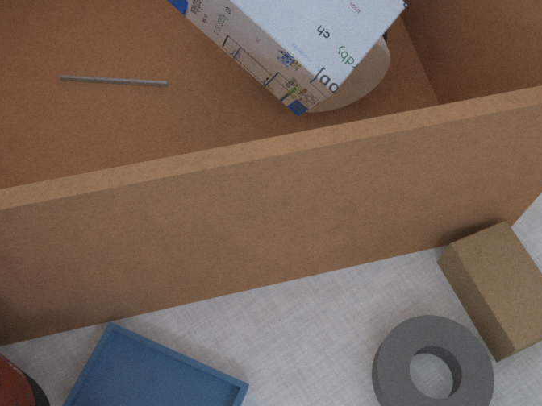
Input: How far away does pixel (120, 400) sit from the point where this was shot, in cm?
Output: That's 40.1 centimetres.
Input: Give me the depth of the box at pixel (502, 290). (Unit: cm)
Output: Around 41.2 centimetres.
Input: How far is pixel (514, 266) from where the picture was taken, in cm?
Output: The camera is 42.0 centimetres from pixel (514, 266).
Input: Is pixel (128, 230) set back farther from the camera than pixel (144, 64)? (Y/N)
Output: N
Input: distance from camera to pixel (289, 115), in cm?
Output: It's 50.1 centimetres away.
Input: depth of pixel (423, 286)
(Unit: cm)
Output: The depth is 44.7 centimetres.
Input: Let me know the depth of pixel (6, 163). (Unit: cm)
Output: Maybe 47.1 centimetres.
